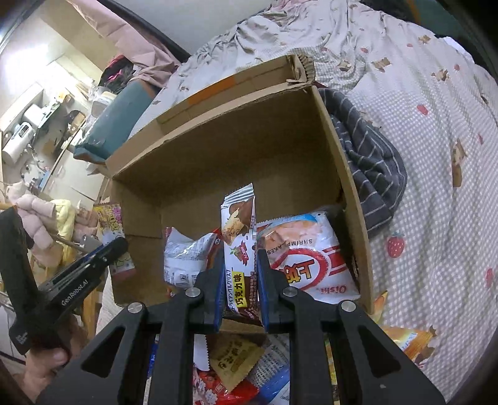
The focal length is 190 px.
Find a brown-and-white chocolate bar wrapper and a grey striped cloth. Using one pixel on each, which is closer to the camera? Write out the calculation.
Brown-and-white chocolate bar wrapper: pixel (237, 207), depth ≈ 11.1 cm
Grey striped cloth: pixel (377, 169), depth ≈ 15.4 cm
Comparison: 11.1 < 15.4
Closer: brown-and-white chocolate bar wrapper
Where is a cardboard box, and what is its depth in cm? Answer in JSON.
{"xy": [274, 137], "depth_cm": 19.8}
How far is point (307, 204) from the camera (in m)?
0.207
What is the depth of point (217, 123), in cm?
16.8
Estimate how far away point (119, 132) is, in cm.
49.6
